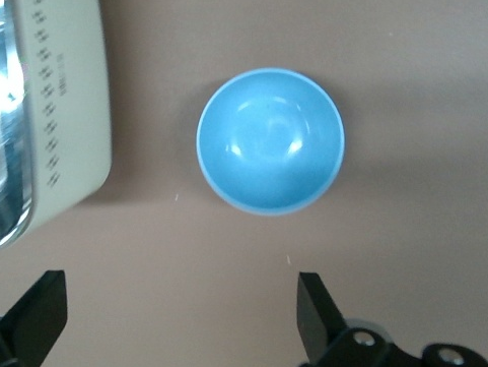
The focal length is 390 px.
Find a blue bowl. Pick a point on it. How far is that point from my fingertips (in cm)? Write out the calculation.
Where the fingertips would meet: pixel (181, 295), depth ≈ 16.4 cm
Blue bowl: pixel (271, 134), depth ≈ 39.3 cm
Forward = object depth - fingertip depth = 39.3 - 16.4 = 22.9 cm
Right of the fingertips ≈ 7.5 cm
Down from the fingertips ≈ -7.4 cm
Distance = sqrt(forward^2 + right^2 + down^2) = sqrt(22.9^2 + 7.5^2 + (-7.4)^2) = 25.2 cm
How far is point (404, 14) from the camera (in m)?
0.379
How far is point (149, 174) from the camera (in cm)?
42.9
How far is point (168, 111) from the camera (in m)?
0.419
